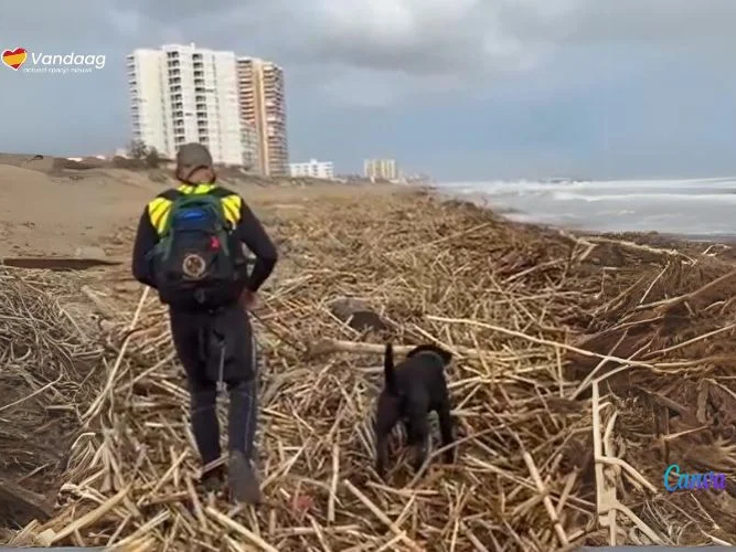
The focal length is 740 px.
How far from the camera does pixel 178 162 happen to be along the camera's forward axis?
7.53 ft

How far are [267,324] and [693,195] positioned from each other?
4.70ft

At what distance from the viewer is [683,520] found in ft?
8.16

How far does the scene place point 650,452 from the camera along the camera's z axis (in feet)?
8.03

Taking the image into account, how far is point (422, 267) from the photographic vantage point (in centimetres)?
238

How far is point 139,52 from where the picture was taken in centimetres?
226

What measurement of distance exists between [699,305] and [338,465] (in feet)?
4.20

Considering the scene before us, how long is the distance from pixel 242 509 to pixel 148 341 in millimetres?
612

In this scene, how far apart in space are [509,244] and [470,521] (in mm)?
887

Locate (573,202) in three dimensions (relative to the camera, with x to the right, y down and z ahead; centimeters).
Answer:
(66, -24, 241)

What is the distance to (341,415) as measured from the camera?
2.37 meters

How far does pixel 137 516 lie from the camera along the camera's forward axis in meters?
2.36

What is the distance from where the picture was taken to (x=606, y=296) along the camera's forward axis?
95.0 inches

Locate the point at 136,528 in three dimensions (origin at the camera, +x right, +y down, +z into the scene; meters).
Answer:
(-0.75, 0.81, 2.36)

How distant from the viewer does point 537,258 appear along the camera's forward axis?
7.88 feet

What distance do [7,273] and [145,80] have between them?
2.53 ft

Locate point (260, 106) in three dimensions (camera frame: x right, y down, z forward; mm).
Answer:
(-345, -546, 2373)

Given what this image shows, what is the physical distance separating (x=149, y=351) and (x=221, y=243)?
46cm
